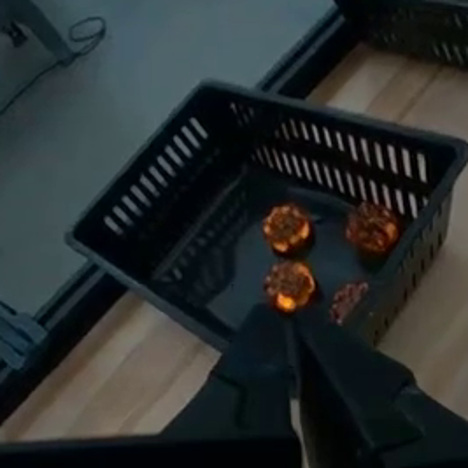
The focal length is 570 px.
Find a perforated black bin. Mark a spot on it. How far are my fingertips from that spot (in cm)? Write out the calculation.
Where the fingertips would meet: pixel (315, 339), depth ~ 11.0 cm
Perforated black bin: pixel (253, 149), depth ~ 30.4 cm
Forward = object depth - fingertip depth = 30.4 - 11.0 = 19.4 cm
Right of the fingertips ~ -1.5 cm
Down from the fingertips ~ -6.7 cm
Straight-line distance = sqrt(forward**2 + right**2 + down**2) = sqrt(19.4**2 + (-1.5)**2 + (-6.7)**2) = 20.6 cm
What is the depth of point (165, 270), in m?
0.30
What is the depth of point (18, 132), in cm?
224.6
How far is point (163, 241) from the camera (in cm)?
30.3
